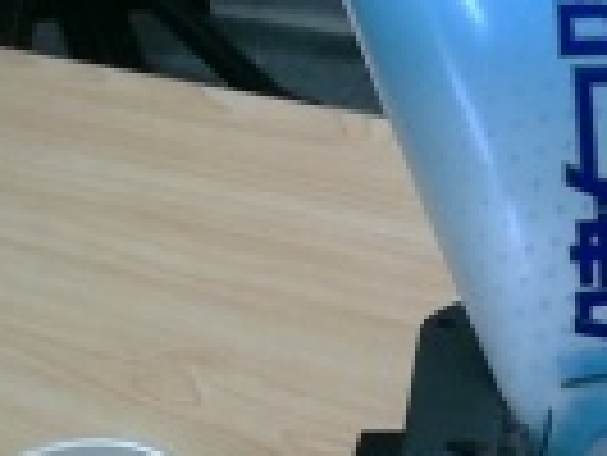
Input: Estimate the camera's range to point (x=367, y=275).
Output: 0.418 m
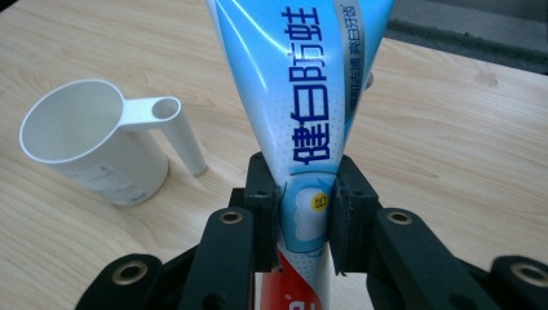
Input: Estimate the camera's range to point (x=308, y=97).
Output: 0.078 m
